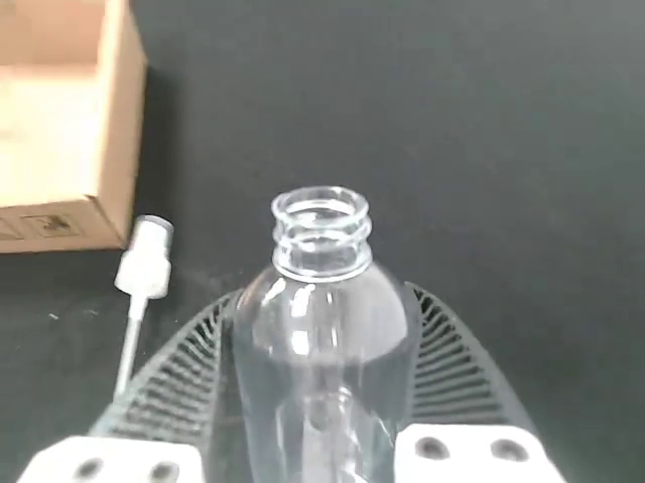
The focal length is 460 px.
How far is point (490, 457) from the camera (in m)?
0.074
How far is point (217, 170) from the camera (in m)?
0.289
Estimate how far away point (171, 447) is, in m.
0.075
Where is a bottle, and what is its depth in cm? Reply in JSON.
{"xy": [326, 334], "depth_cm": 9.6}
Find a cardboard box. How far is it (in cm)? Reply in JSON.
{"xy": [73, 59], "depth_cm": 31.3}
